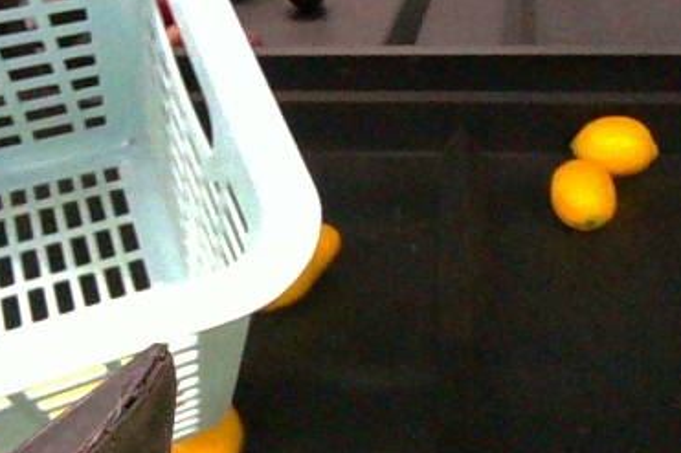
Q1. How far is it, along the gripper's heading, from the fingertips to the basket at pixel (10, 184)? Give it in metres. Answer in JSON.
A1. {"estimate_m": 0.318}

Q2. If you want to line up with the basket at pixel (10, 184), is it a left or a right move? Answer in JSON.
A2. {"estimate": "left"}

